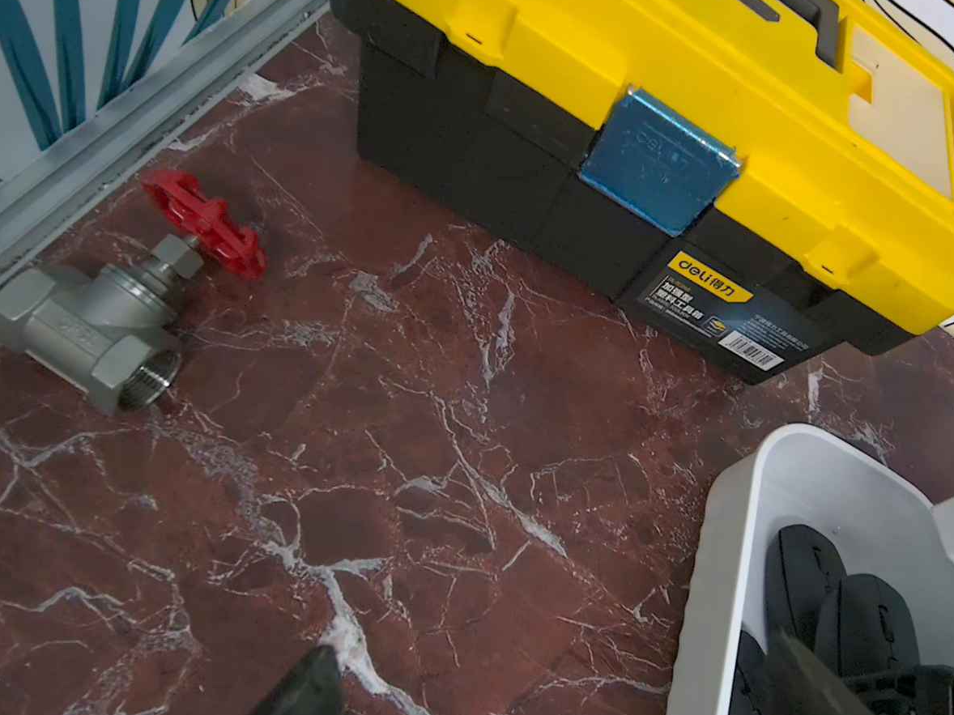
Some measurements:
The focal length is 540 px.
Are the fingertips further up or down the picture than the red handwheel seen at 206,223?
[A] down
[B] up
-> A
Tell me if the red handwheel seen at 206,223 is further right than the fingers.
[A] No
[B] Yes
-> A
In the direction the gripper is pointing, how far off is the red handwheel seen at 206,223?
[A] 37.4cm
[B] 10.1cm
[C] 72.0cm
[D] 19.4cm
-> D
